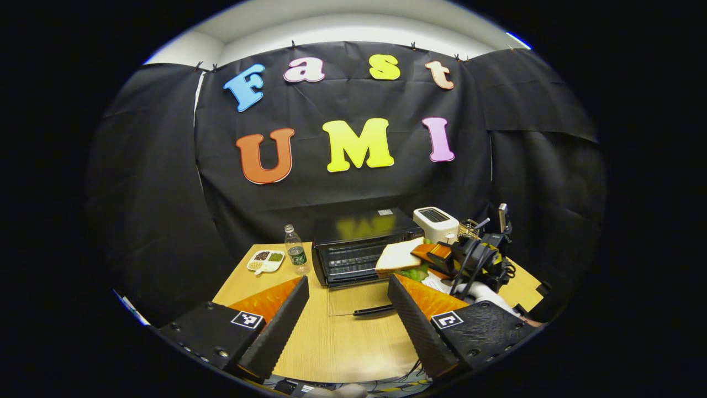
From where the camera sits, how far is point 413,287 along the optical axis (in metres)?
0.117

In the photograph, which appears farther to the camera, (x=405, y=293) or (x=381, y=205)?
(x=381, y=205)

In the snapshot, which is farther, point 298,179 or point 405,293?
point 298,179

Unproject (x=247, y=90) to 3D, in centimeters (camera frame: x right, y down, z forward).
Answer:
(-57.5, -71.6, 64.5)

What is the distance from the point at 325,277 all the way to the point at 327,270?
0.027 metres

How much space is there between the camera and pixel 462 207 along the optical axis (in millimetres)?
929

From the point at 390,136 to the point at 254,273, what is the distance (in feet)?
3.156

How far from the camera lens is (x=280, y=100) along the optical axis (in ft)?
2.321

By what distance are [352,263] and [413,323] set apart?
1.715ft

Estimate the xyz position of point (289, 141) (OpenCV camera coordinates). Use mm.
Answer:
(-303, -350, 782)

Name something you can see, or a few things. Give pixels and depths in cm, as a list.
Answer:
- bottle (296, 257): 55.6 cm
- open oven (362, 249): 64.5 cm

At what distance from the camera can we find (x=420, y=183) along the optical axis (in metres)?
0.884

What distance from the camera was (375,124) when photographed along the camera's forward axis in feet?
2.689

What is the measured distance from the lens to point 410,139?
2.745 ft

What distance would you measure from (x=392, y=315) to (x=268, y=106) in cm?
111.1

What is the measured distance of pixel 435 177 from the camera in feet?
2.931

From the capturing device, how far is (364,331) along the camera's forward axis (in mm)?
331
